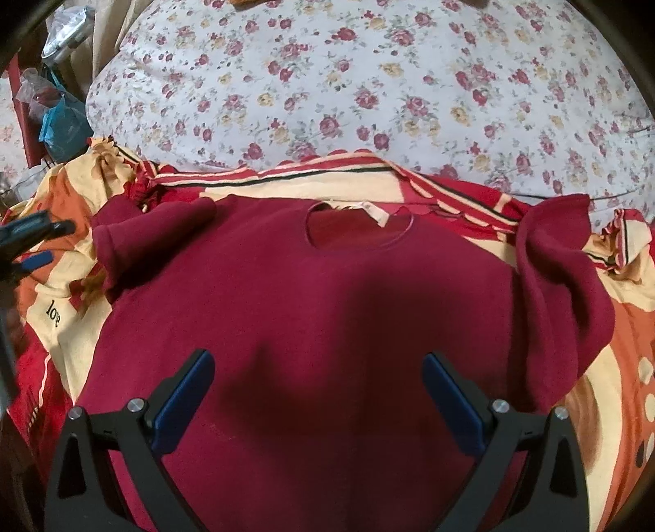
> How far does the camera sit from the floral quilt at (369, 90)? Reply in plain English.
It's about 241 mm away.
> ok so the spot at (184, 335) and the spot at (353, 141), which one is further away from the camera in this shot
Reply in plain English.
The spot at (353, 141).
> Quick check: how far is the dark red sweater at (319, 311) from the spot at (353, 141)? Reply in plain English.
Roughly 225 mm in a straight line.
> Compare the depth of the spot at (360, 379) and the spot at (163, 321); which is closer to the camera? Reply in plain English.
The spot at (360, 379) is closer to the camera.
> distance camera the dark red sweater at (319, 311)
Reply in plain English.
The camera is 163 mm from the dark red sweater at (319, 311).
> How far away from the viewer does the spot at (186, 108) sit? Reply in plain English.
Estimated at 312 mm.
